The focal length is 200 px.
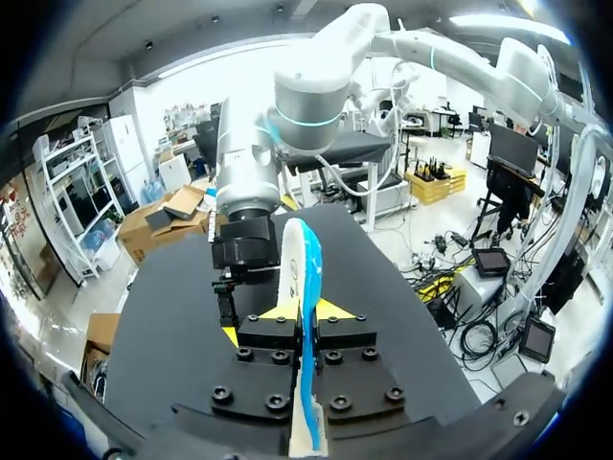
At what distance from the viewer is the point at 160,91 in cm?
294.9

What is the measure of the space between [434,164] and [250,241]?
2.283 meters

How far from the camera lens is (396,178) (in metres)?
1.699

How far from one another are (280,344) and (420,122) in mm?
2566

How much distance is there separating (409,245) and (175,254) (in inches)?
61.00

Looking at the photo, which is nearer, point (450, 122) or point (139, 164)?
point (139, 164)

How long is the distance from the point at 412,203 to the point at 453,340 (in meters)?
1.426

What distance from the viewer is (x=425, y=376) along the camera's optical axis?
194 mm

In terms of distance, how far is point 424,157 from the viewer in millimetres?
3184

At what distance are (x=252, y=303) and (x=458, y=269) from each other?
1.441 metres

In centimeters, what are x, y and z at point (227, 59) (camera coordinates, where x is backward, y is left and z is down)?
(-304.1, 176.3, -358.6)

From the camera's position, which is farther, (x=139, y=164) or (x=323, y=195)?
(x=139, y=164)

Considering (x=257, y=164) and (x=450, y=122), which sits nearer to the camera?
(x=257, y=164)

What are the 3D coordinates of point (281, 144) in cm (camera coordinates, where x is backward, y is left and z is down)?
(-30.8, 4.4, -13.0)

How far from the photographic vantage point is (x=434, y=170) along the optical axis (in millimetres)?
1858

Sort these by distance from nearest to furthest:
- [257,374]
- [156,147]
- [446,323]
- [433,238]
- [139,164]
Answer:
1. [257,374]
2. [446,323]
3. [433,238]
4. [139,164]
5. [156,147]

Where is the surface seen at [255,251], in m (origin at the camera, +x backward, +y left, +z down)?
(-0.203, 0.055, 0.028)

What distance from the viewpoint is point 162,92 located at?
2984mm

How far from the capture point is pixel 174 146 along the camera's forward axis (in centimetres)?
350.2

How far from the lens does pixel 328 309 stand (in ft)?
0.341

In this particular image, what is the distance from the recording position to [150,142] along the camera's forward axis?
3.143m

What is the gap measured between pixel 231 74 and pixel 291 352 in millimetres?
4907

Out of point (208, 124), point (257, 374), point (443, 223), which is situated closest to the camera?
point (257, 374)
